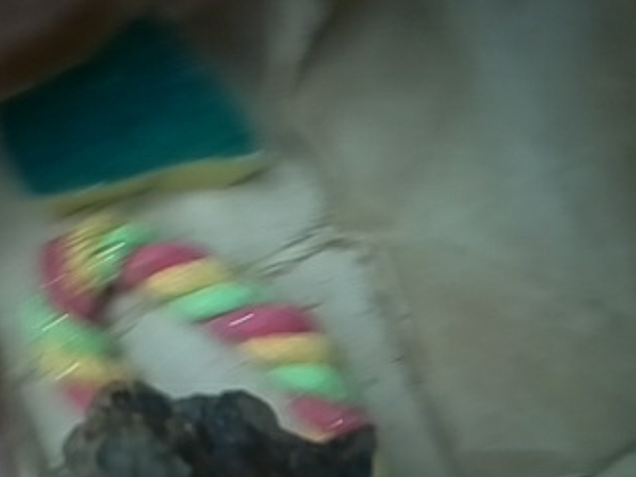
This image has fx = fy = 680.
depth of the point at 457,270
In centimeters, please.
Approximately 18.9 cm.

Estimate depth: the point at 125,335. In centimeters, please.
Looks like 17.7 cm.

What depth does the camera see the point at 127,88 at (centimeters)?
I'd say 16.2 cm.

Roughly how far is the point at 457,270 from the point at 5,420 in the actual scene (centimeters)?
Best guess: 12.7 cm.

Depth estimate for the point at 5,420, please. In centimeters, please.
Somewhere near 16.4 cm.

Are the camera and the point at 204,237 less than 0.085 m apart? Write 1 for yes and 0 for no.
0

